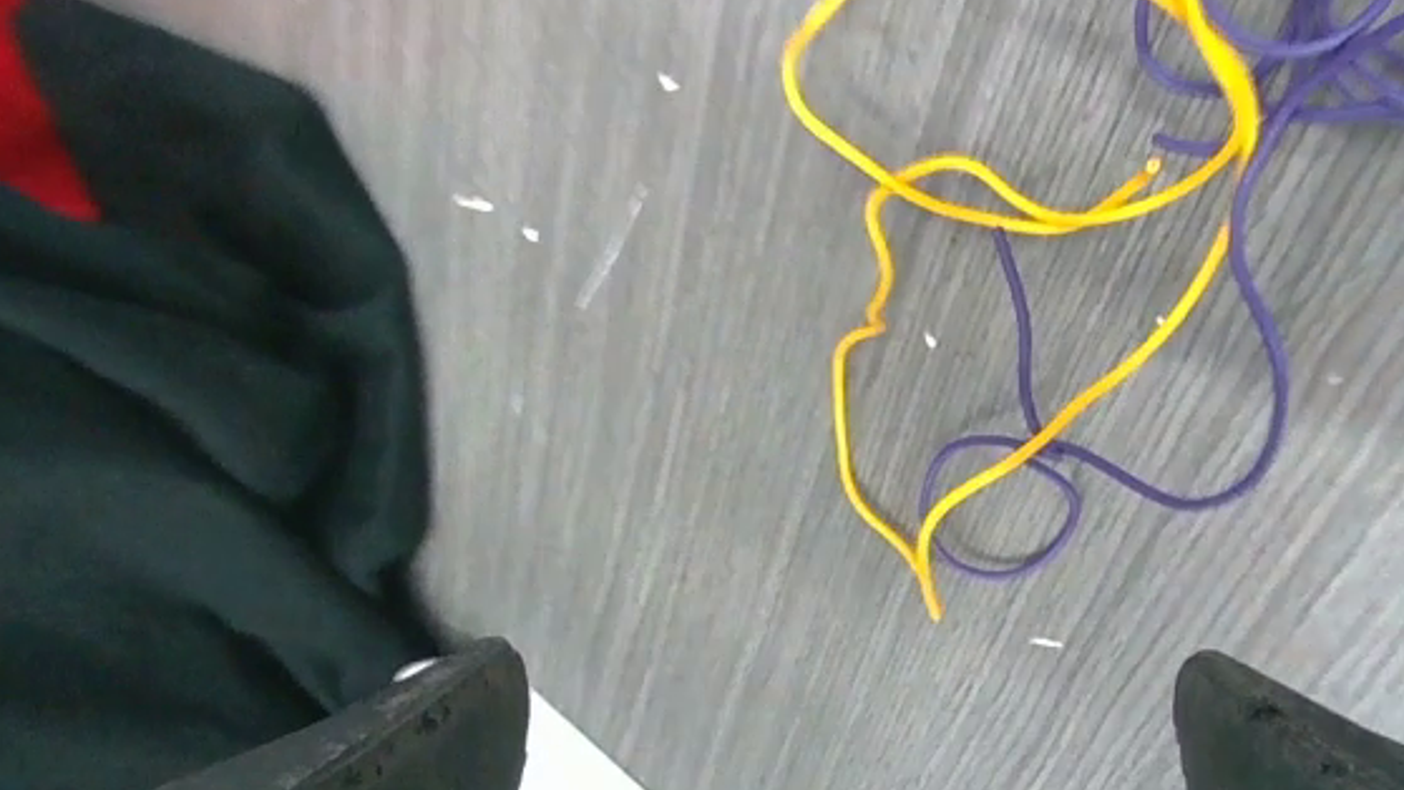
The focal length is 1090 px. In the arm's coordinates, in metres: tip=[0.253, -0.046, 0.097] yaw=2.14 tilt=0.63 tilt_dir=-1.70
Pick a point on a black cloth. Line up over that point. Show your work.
Black cloth: at (114, 433)
Going straight down, the gripper lands at: (1055, 450)
Gap right in the image: about -0.208 m
Gap up in the image: about -0.013 m
Image right, in the arm's axes = (cos(yaw), sin(yaw)) = (cos(2.14), sin(2.14)) = (-0.539, 0.842)
Image up, in the arm's axes = (-sin(yaw), cos(yaw)) = (-0.842, -0.539)
Move = gap right * image right + gap up * image up = -0.208 * (-0.539, 0.842) + (-0.013) * (-0.842, -0.539) = (0.123, -0.168) m
New position = tip + move = (0.253, -0.046) + (0.123, -0.168) = (0.376, -0.214) m
Length of the move = sqrt(0.123^2 + (-0.168)^2) = 0.208 m
Lined up before the move (within 0.02 m)? 0.208 >= 0.02, so no
